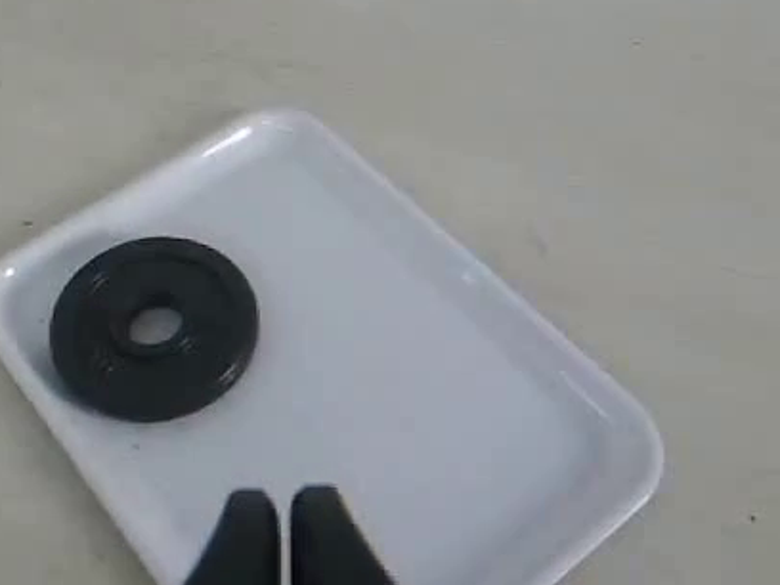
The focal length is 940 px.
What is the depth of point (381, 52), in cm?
52.3
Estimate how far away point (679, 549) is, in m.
0.361
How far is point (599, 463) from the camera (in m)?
0.380
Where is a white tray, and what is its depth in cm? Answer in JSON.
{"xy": [410, 387], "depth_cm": 40.3}
